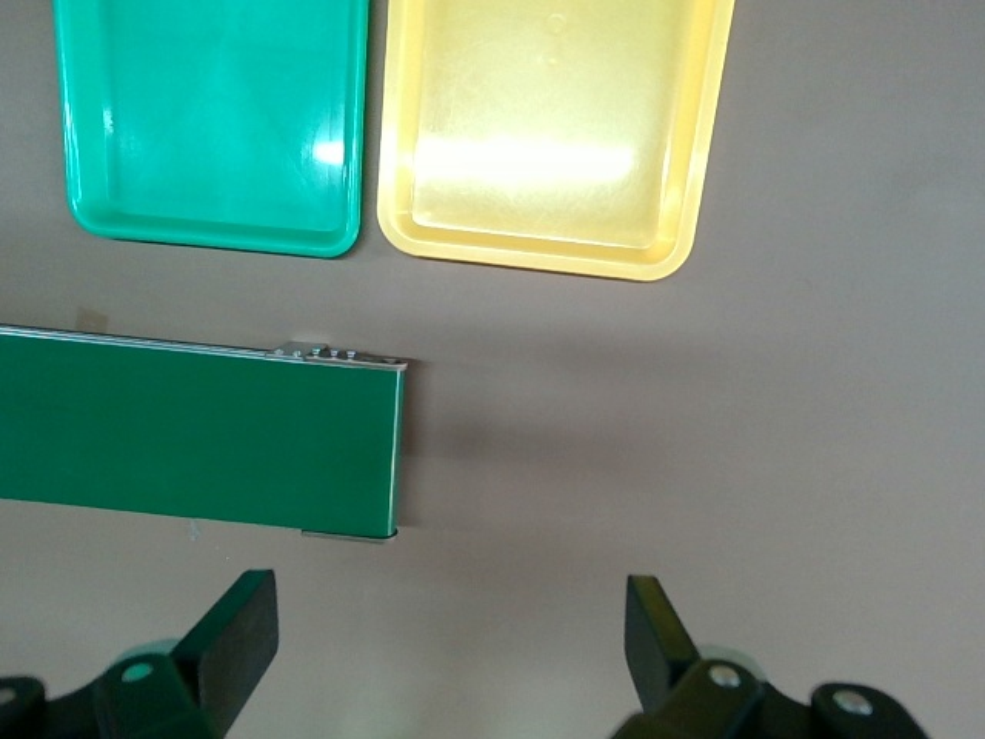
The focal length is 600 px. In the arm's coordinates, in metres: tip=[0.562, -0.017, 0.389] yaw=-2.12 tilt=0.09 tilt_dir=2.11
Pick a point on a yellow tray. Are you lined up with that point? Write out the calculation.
Yellow tray: at (530, 256)
Spot straight below the gripper: (497, 354)
Error right in the image ≈ 0.029 m
Error up in the image ≈ 0.089 m
Image right, in the arm's axes = (cos(yaw), sin(yaw)) = (cos(-2.12), sin(-2.12)) = (-0.522, -0.853)
Image up, in the arm's axes = (-sin(yaw), cos(yaw)) = (0.853, -0.522)
Move = error right × image right + error up × image up = 0.029 × (-0.522, -0.853) + 0.089 × (0.853, -0.522) = (0.061, -0.071) m
Target = tip + move = (0.562, -0.017) + (0.061, -0.071) = (0.623, -0.088) m
Distance to move = √(0.061² + (-0.071)²) = 0.094 m
Lined up (within 0.02 m)? 0.094 ≥ 0.02, so no
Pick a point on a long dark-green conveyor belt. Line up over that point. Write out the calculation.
Long dark-green conveyor belt: at (199, 438)
Spot straight below the gripper: (497, 354)
Error right in the image ≈ -0.251 m
Error up in the image ≈ -0.059 m
Image right, in the arm's axes = (cos(yaw), sin(yaw)) = (cos(-2.12), sin(-2.12)) = (-0.522, -0.853)
Image up, in the arm's axes = (-sin(yaw), cos(yaw)) = (0.853, -0.522)
Move = error right × image right + error up × image up = -0.251 × (-0.522, -0.853) + (-0.059) × (0.853, -0.522) = (0.081, 0.245) m
Target = tip + move = (0.562, -0.017) + (0.081, 0.245) = (0.643, 0.228) m
Distance to move = √(0.081² + 0.245²) = 0.258 m
Lined up before moving (within 0.02 m)? 0.258 ≥ 0.02, so no
